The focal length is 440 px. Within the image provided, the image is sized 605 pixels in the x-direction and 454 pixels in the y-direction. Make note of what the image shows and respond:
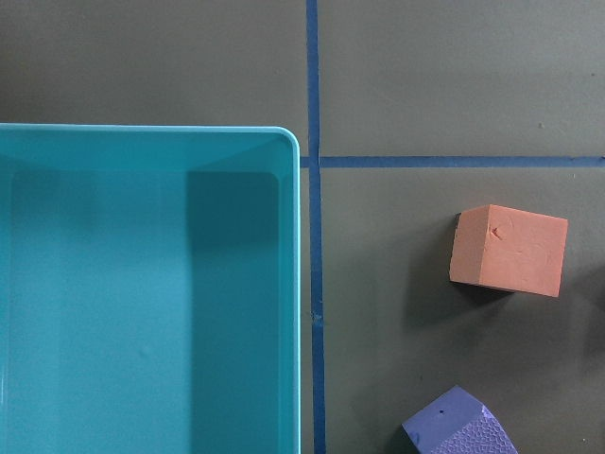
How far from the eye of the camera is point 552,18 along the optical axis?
1.338 feet

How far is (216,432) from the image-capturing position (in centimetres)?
37.0

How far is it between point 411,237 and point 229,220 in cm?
16.1

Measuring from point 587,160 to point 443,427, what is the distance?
0.899ft

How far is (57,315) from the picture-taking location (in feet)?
1.199

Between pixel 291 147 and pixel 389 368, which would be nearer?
pixel 291 147

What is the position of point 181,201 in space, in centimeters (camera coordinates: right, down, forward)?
(-10.4, -2.3, 37.6)

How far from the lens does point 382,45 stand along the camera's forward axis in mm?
396

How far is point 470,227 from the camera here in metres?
0.365

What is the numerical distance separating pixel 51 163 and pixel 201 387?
8.67 inches

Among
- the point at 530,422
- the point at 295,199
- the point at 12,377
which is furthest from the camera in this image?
the point at 530,422

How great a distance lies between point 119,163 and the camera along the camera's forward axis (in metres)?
0.352

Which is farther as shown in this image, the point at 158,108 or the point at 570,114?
the point at 570,114

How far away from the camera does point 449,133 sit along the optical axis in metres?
0.396

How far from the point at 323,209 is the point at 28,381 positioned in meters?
0.285

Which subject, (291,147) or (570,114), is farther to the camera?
(570,114)

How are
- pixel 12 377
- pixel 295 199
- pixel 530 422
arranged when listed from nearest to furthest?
pixel 295 199, pixel 12 377, pixel 530 422

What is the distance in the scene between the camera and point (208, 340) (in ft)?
1.223

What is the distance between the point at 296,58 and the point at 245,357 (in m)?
0.266

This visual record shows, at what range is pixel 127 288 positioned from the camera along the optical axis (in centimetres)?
37.0

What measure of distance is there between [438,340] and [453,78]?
23.7cm

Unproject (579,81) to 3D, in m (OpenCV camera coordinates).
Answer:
(0.258, -0.137, 0.407)

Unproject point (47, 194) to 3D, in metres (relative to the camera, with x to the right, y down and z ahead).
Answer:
(-0.215, -0.029, 0.369)
